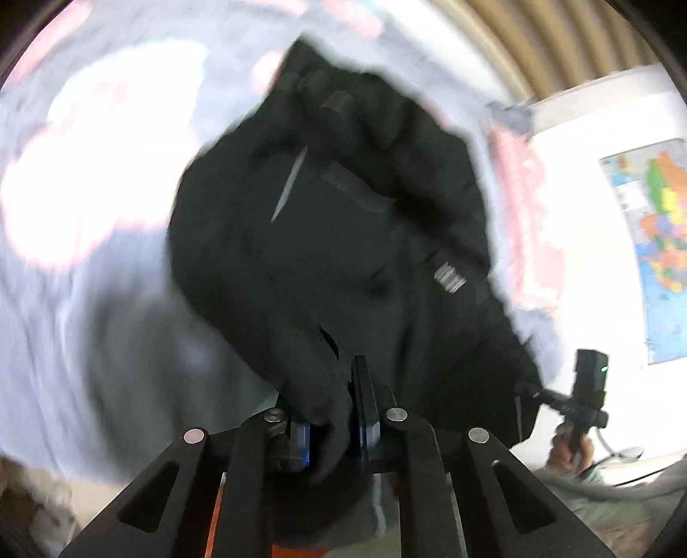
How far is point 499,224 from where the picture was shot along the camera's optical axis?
73.2cm

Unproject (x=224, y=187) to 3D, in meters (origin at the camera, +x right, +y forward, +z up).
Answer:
(-0.096, 0.195, 0.087)

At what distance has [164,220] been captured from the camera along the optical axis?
0.174 m

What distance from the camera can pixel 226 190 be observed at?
196mm

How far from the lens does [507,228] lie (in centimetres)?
76.9

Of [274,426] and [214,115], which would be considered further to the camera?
[214,115]

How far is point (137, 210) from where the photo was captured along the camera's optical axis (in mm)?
159

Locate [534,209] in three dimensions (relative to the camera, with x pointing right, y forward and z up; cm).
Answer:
(71.6, 74.5, 30.3)

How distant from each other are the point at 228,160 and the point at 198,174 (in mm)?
32

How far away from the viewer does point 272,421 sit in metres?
0.077

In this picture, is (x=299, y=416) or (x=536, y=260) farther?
(x=536, y=260)

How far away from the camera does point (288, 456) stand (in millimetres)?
67

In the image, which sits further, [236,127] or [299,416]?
[236,127]

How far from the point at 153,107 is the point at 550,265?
42.77 inches

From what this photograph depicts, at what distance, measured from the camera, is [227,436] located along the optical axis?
0.230ft

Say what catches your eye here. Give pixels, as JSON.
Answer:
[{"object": "wall map", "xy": [657, 240]}, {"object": "large black jacket", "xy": [326, 240]}]

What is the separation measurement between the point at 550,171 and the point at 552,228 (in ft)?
1.175

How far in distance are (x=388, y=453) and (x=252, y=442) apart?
4.1 cm
